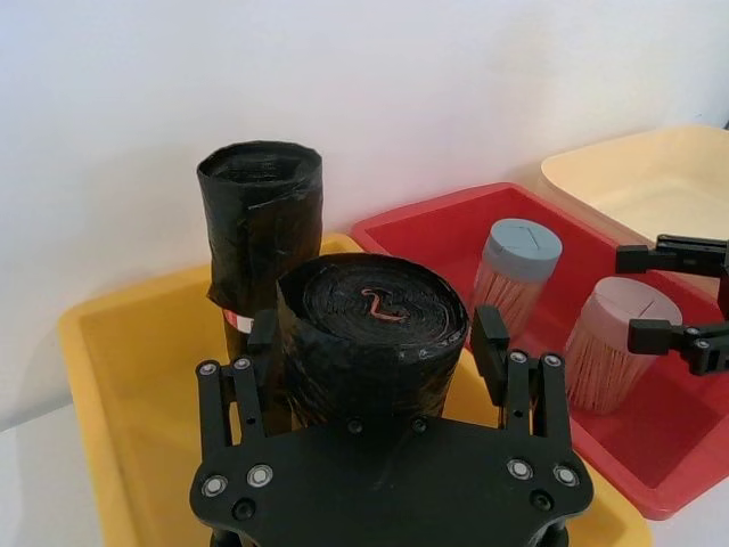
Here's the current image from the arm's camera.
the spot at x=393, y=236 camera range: 0.353 m.
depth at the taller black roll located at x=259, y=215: 0.169 m.
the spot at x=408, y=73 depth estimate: 0.301 m.
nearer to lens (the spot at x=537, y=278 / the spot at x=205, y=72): The spot at x=205, y=72.
